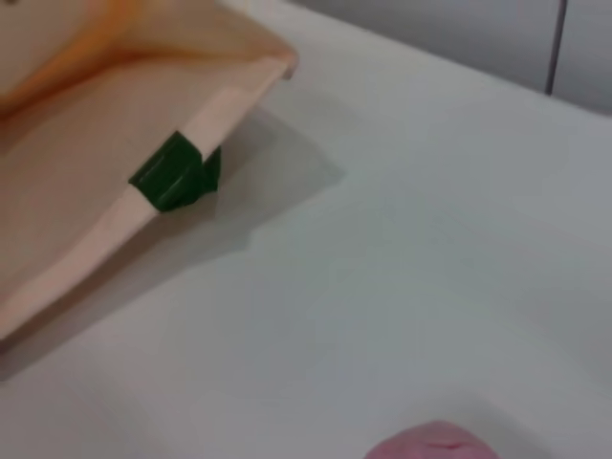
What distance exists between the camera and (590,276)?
0.294 m

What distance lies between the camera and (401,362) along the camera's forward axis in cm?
28.1

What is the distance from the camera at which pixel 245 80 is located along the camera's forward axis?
0.330 metres

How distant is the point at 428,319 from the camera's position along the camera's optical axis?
0.293 metres

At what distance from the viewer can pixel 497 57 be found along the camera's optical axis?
0.427 meters

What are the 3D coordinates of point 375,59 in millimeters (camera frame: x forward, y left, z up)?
(441, -48, 130)

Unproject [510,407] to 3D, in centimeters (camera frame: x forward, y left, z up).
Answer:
(26.0, -8.8, -7.9)

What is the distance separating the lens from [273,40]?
0.325 m

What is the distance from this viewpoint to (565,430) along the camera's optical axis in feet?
0.820

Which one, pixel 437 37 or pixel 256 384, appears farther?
pixel 437 37

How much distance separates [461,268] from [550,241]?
0.162ft

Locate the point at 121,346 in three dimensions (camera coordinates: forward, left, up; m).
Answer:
(0.311, 0.102, -0.062)

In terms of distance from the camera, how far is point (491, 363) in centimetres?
27.4

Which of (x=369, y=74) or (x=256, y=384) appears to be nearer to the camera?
(x=256, y=384)

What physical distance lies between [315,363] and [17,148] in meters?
0.254

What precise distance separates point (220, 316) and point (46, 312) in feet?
0.339

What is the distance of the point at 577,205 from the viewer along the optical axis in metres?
0.323

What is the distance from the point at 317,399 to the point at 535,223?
152 millimetres

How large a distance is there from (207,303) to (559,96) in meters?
0.284

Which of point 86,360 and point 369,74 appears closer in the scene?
point 86,360

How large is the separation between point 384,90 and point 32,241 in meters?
0.251
